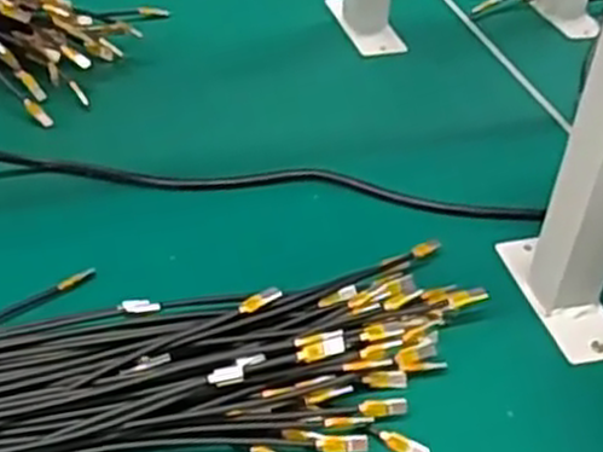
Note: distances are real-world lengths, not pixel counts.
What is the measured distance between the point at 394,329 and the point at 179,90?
12.80 inches

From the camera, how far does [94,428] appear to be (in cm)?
41.9

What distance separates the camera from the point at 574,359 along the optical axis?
0.50 m

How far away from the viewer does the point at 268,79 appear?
74.5 cm

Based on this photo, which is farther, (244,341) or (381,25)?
(381,25)

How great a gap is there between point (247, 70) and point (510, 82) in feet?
0.69

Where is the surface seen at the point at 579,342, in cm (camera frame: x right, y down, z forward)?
(15.2, 6.4, 50.9)

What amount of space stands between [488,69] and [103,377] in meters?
0.44

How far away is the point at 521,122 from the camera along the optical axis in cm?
72.6

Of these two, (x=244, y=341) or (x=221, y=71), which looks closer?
(x=244, y=341)

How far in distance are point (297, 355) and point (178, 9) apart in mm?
441

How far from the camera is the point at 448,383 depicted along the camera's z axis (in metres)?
0.48

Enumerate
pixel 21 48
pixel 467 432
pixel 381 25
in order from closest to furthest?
pixel 467 432
pixel 21 48
pixel 381 25

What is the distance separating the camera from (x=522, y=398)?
1.559 ft

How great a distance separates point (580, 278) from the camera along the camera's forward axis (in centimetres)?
51.2

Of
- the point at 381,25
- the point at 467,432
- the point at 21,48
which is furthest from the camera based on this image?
the point at 381,25

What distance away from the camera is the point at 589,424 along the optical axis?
0.46 m

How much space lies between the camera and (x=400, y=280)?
509mm

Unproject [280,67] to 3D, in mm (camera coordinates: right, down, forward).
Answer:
(-17, -130, 753)

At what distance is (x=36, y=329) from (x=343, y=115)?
0.34 m

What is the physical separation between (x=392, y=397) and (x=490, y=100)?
348 millimetres

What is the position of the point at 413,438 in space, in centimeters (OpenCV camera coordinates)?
(5.5, 10.4, 45.2)
